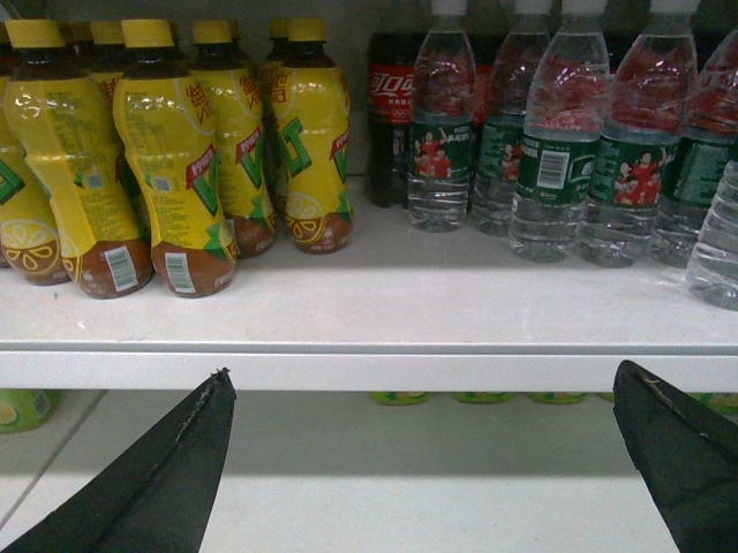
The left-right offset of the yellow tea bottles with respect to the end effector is 5.9 inches left.
